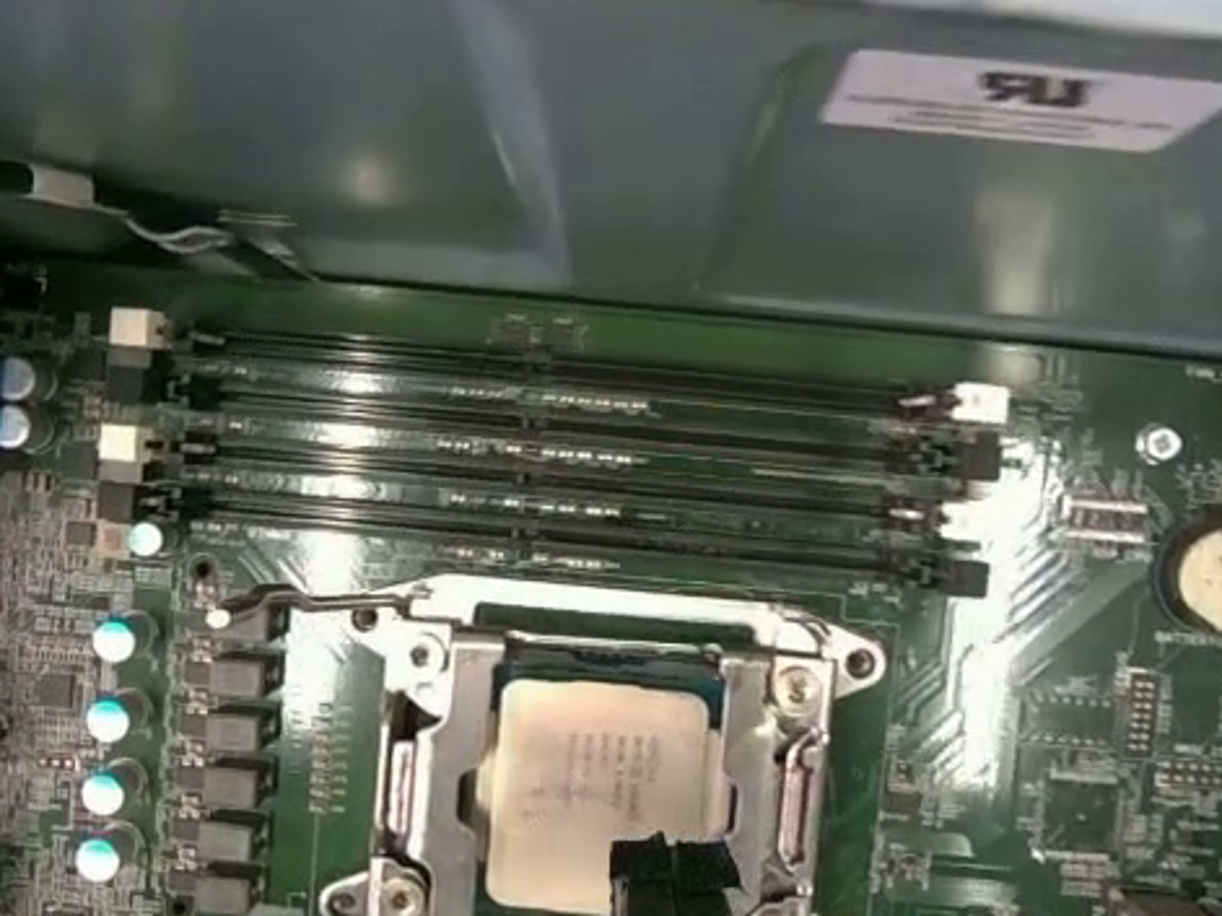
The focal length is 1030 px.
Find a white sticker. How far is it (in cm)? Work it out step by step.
Pixel: (930, 94)
Edge pixels: (836, 85), (1208, 119)
Apparent span = sqrt((1208 - 836)**2 + (119 - 85)**2) = 374 px
Real span ~ 3.1 cm
Depth = focal length * real span / apparent span = 1030 * 3.1 / 374 = 8.5 cm
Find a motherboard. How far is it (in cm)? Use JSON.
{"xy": [255, 639], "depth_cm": 19.2}
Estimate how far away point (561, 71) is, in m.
0.090
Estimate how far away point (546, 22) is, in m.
0.081
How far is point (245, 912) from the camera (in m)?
0.195
